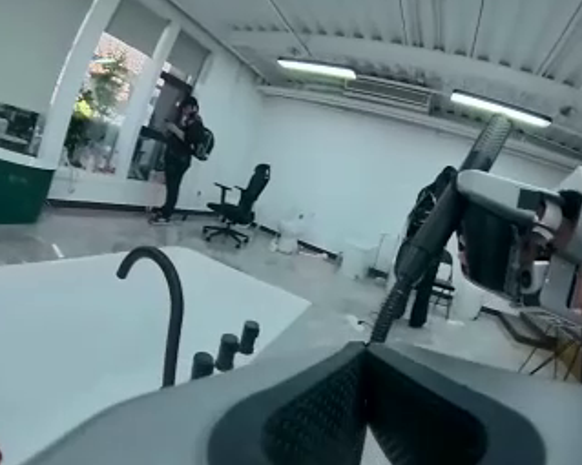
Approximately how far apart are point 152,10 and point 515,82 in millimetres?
4095

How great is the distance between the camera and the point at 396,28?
2102 millimetres

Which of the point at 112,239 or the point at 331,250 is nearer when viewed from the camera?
the point at 112,239

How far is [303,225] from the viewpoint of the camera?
14.313ft

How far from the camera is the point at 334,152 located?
4113 millimetres

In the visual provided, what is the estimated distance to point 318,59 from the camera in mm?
3275

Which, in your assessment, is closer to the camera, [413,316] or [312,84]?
[413,316]

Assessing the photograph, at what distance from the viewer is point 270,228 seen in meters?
4.67

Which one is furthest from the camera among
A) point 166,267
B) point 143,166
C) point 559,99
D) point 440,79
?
point 143,166

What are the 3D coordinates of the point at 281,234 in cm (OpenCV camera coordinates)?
(-13.6, 2.7, 402.7)

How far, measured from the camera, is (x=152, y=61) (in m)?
2.96

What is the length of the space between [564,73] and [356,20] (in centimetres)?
210.2

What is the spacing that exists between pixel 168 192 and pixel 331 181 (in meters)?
2.30

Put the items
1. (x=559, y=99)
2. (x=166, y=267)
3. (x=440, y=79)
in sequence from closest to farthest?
(x=166, y=267) → (x=559, y=99) → (x=440, y=79)

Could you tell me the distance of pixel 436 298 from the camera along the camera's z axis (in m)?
3.27

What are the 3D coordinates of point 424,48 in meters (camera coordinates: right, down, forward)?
(1.275, -1.891, 2.197)

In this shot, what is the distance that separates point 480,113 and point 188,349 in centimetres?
415.7

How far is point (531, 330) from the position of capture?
2427 millimetres

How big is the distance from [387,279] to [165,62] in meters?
4.17

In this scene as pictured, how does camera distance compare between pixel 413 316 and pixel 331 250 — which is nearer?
pixel 413 316

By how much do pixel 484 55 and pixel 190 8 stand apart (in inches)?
134.31

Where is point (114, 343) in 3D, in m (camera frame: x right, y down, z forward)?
(-0.434, 0.267, 0.618)

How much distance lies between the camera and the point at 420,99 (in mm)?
2965
